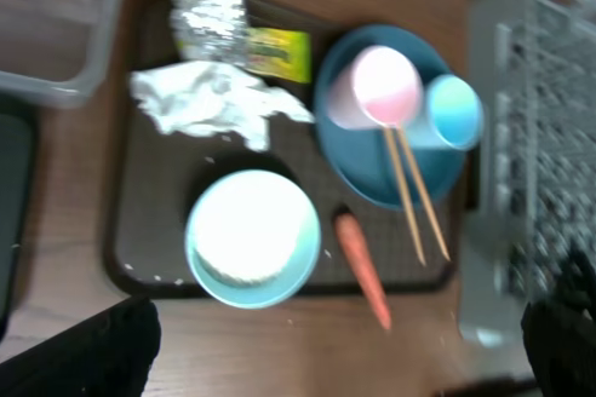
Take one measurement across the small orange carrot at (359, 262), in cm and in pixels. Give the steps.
Actual span ≈ 13.1 cm
Edges: (342, 214), (383, 327)
Apparent span = √((383 − 342)² + (327 − 214)²) = 120 px
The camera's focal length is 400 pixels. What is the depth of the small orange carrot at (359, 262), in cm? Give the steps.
Depth = focal length × actual span / apparent span = 400 × 13.1 / 120 = 43.7 cm
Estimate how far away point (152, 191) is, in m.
0.35
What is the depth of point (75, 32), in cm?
33.0
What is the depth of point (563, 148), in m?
0.61
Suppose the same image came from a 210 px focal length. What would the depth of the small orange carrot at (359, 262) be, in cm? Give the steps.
Depth = focal length × actual span / apparent span = 210 × 13.1 / 120 = 22.9 cm
